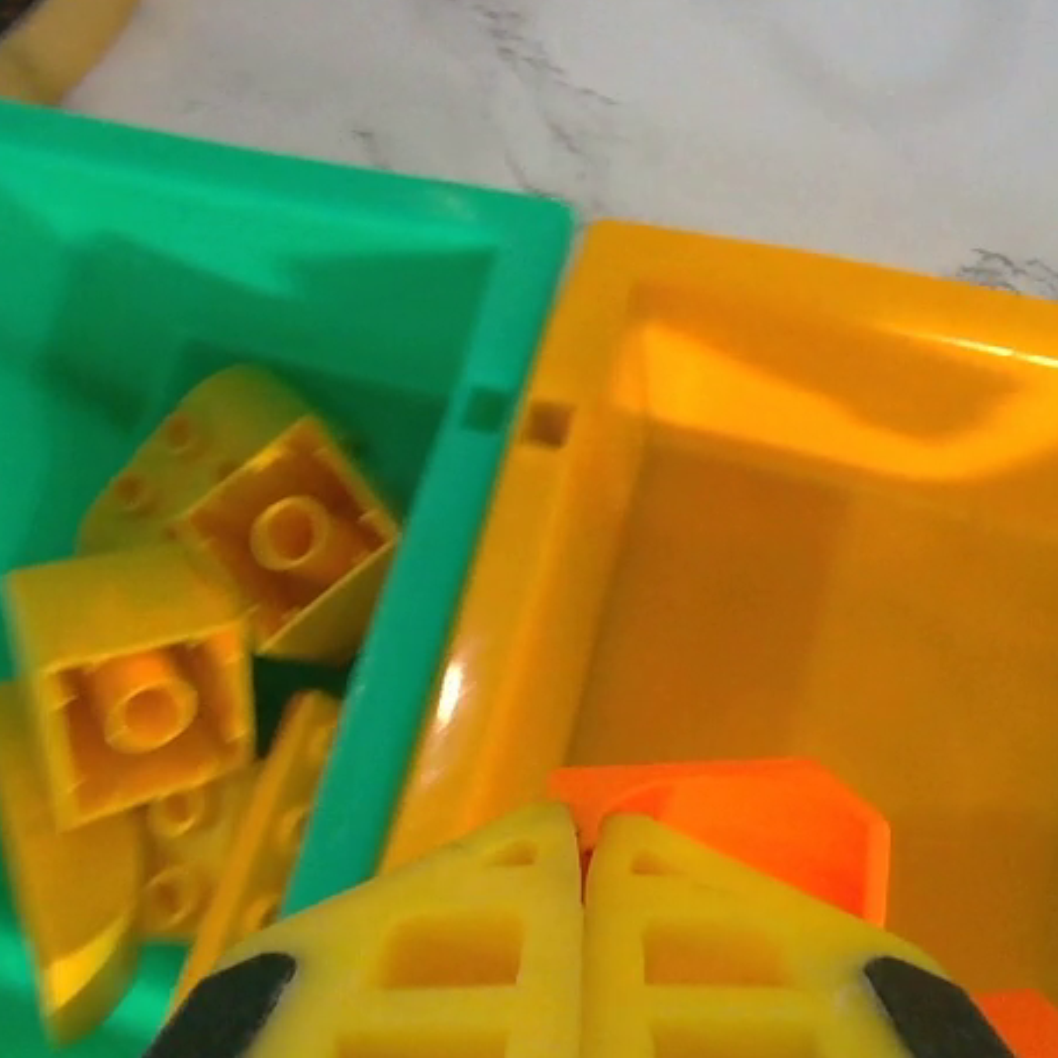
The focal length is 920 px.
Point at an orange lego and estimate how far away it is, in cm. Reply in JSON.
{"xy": [126, 642], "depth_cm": 15.0}
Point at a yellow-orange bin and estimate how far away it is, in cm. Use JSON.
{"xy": [963, 545], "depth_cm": 19.2}
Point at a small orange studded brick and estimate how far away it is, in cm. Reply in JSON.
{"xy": [266, 842], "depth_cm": 16.2}
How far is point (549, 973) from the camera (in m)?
0.062
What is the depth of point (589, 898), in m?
0.072
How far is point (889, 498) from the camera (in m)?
0.193
